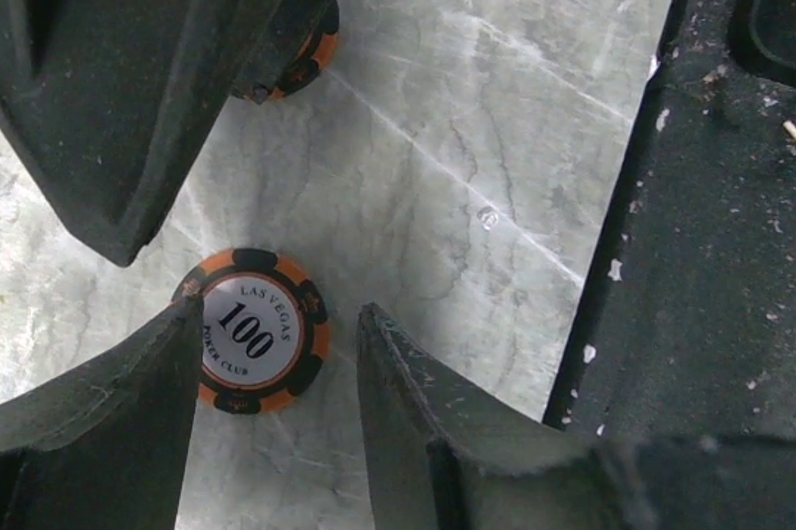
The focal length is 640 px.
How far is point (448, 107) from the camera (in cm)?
15.7
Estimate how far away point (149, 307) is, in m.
0.16
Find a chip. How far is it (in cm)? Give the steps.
Location: (268, 329)
Endpoints: (235, 248), (278, 408)
Apparent span = √((278 - 235)² + (408 - 248)²) = 166 px
Actual span ≈ 4.0 cm
Depth = focal length × actual span / apparent span = 640 × 4.0 / 166 = 15.4 cm
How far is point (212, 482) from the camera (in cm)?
15.4
